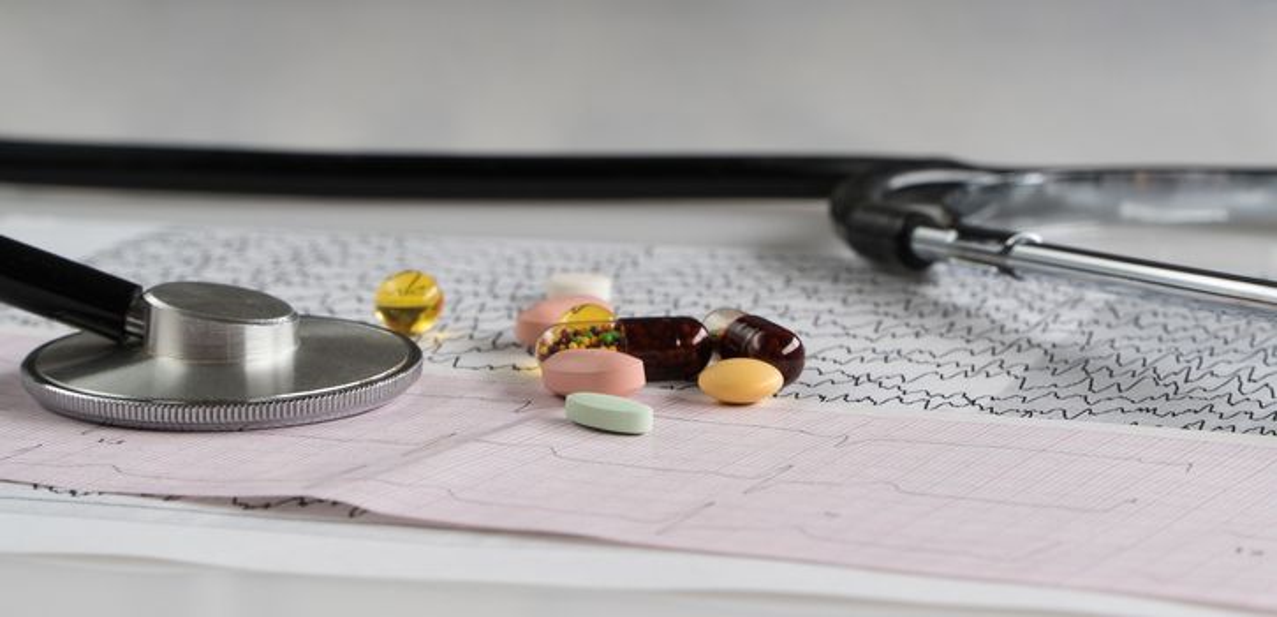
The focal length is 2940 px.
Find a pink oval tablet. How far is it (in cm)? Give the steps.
Pixel: (592, 372)
Opposite edges: (541, 371), (642, 374)
Apparent size = sqrt((642 - 541)^2 + (374 - 371)^2) = 101 px
Real size: about 1.2 cm
Distance from the camera = focal length * real size / apparent size = 2940 * 1.2 / 101 = 34.9 cm
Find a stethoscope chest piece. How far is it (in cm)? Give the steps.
Pixel: (222, 364)
Opposite edges: (22, 371), (420, 360)
Apparent size = sqrt((420 - 22)^2 + (371 - 360)^2) = 398 px
Real size: about 4.7 cm
Distance from the camera = focal length * real size / apparent size = 2940 * 4.7 / 398 = 34.7 cm
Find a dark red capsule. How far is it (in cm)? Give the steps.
Pixel: (640, 342)
Opposite edges: (541, 335), (712, 349)
Apparent size = sqrt((712 - 541)^2 + (349 - 335)^2) = 172 px
Real size: about 2.1 cm
Distance from the camera = focal length * real size / apparent size = 2940 * 2.1 / 172 = 35.9 cm
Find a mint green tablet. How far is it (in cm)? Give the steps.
Pixel: (608, 413)
Opposite edges: (566, 404), (650, 422)
Apparent size = sqrt((650 - 566)^2 + (422 - 404)^2) = 86 px
Real size: about 1.0 cm
Distance from the camera = focal length * real size / apparent size = 2940 * 1.0 / 86 = 34.2 cm
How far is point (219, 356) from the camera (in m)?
0.348
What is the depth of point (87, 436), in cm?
34.0
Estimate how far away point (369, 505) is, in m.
0.316
